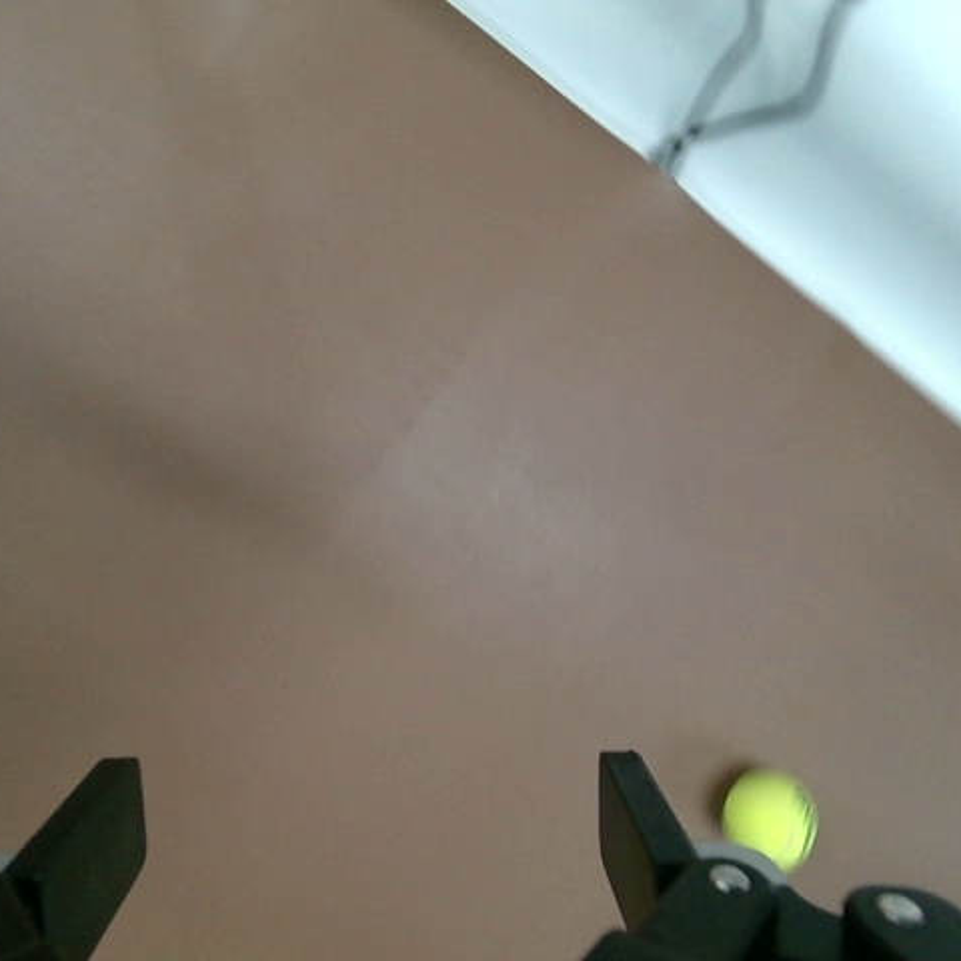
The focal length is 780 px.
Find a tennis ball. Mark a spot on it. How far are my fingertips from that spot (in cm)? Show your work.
Where the fingertips would meet: at (372, 765), depth ≈ 16.4 cm
Tennis ball: at (767, 815), depth ≈ 58.5 cm
Ahead = object depth - fingertip depth = 58.5 - 16.4 = 42.1 cm
Right of the fingertips ≈ 27.3 cm
Down from the fingertips ≈ 19.3 cm
Total distance = √(ahead² + right² + down²) = √(42.1² + 27.3² + 19.3²) = 53.8 cm
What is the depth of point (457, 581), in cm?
61.2
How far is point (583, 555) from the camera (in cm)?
61.7
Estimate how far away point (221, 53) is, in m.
0.579
